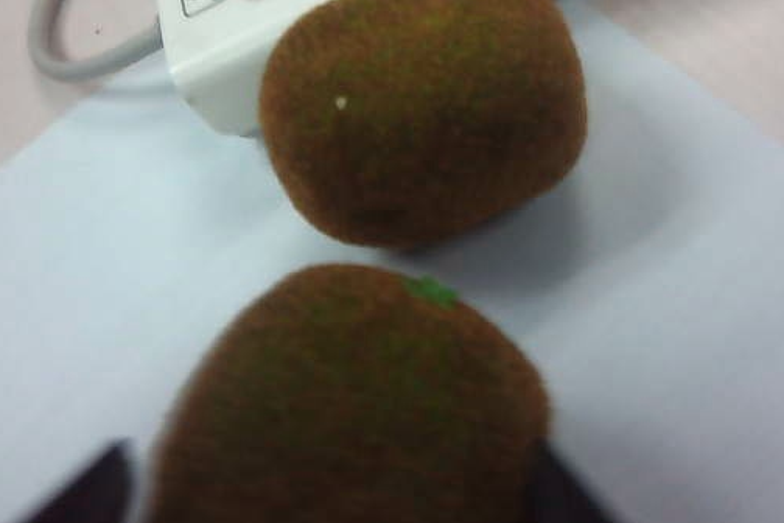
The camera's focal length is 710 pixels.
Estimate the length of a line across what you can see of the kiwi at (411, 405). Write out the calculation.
Physical size ≈ 5.1 cm
Endpoints: (178, 405), (548, 405)
Size in the image = 548 - 178 = 370 px
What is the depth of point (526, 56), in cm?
13.6
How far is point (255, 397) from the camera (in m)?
0.09
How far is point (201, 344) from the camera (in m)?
0.18
